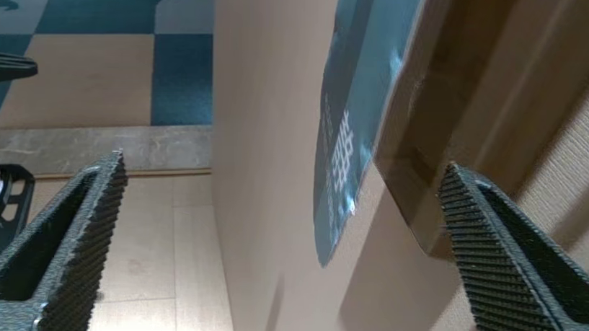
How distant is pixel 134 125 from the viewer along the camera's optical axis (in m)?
1.499

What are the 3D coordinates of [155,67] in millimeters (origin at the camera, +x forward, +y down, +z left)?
(1768, -377, 543)

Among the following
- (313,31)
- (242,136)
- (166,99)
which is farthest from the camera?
(166,99)

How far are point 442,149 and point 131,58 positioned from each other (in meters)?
1.802

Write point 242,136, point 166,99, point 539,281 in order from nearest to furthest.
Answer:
point 539,281 → point 242,136 → point 166,99

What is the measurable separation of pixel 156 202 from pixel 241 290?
535 mm

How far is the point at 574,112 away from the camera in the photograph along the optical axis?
0.461 feet

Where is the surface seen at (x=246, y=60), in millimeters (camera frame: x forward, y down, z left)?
(682, -152, 73)

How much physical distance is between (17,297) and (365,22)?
0.117m

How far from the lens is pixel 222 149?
1.041m

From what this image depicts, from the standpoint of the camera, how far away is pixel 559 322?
0.084 m

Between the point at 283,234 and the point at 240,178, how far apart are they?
0.305 meters

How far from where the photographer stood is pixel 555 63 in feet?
0.460

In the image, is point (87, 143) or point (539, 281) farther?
point (87, 143)

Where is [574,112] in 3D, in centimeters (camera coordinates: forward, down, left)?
(14.0, -1.4, -7.7)

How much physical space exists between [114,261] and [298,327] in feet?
2.776

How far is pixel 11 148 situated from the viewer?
136.9 centimetres

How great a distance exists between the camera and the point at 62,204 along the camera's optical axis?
9.7 centimetres

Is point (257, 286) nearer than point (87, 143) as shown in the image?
Yes

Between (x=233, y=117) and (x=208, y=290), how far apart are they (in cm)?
47.3

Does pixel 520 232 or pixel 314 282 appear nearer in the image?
pixel 520 232

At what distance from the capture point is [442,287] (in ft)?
0.654

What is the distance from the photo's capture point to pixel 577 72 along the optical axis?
137mm
